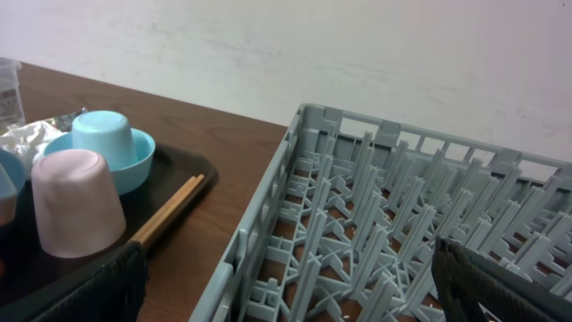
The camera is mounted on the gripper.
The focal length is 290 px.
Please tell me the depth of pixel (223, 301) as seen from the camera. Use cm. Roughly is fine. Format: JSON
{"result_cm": 17}
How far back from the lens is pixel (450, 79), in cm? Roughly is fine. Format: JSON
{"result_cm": 51}
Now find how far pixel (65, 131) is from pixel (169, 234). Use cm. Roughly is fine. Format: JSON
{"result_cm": 21}
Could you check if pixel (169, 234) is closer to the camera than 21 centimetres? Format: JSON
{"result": false}
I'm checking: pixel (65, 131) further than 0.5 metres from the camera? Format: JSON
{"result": false}
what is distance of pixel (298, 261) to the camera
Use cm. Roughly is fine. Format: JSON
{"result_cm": 30}
